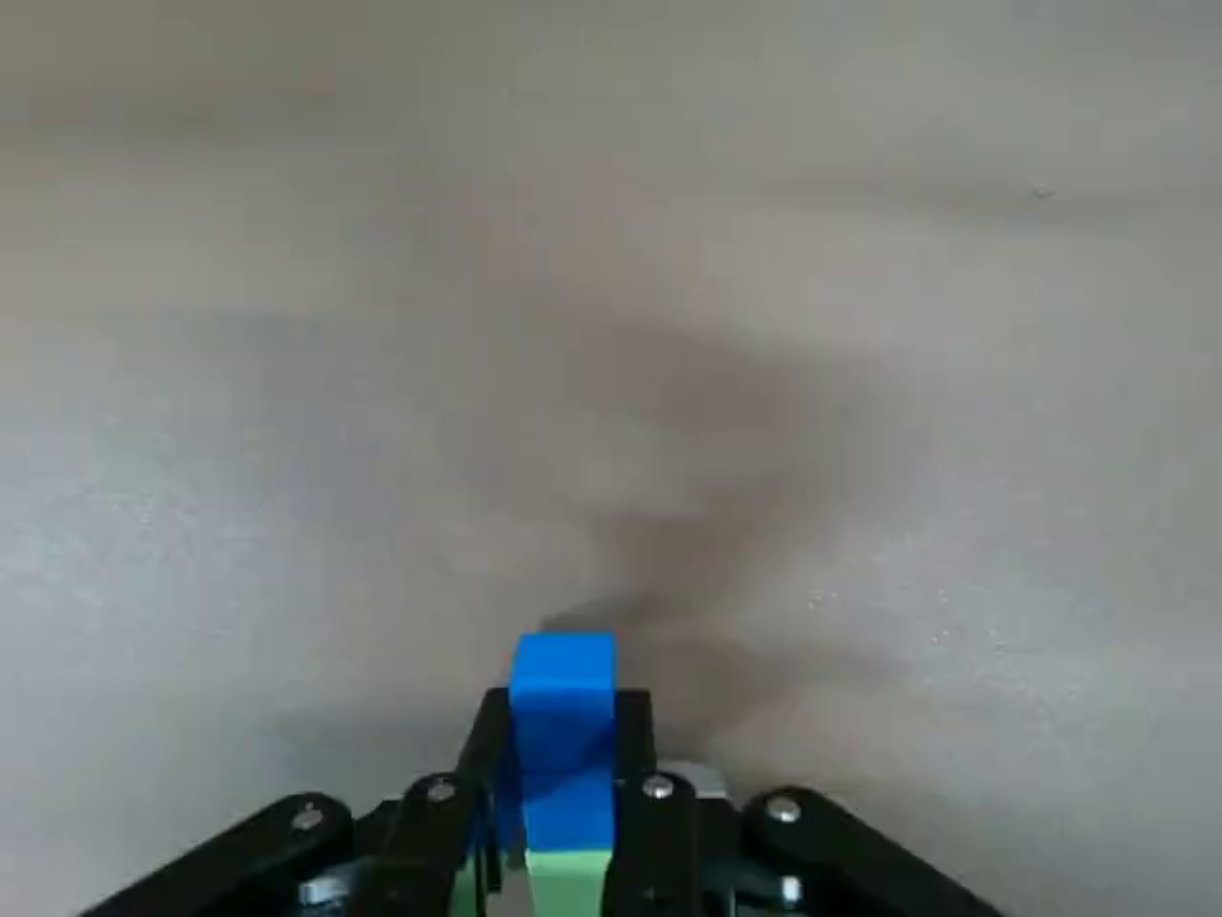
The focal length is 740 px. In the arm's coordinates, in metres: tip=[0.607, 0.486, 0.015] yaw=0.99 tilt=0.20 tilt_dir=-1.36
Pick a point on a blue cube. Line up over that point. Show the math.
Blue cube: pixel (564, 692)
Going straight down, the gripper lands at: (573, 720)
Error right in the image ≈ 0.003 m
Error up in the image ≈ 0.017 m
Image right, in the arm's axes = (cos(yaw), sin(yaw)) = (cos(0.99), sin(0.99)) = (0.549, 0.836)
Image up, in the arm's axes = (-sin(yaw), cos(yaw)) = (-0.836, 0.549)
Move = error right × image right + error up × image up = 0.003 × (0.549, 0.836) + 0.017 × (-0.836, 0.549) = (-0.013, 0.012) m
Target = tip + move = (0.607, 0.486) + (-0.013, 0.012) = (0.594, 0.498) m
Distance to move = √((-0.013)² + 0.012²) = 0.018 m
Already lined up (within 0.02 m)? 0.018 < 0.02, so yes
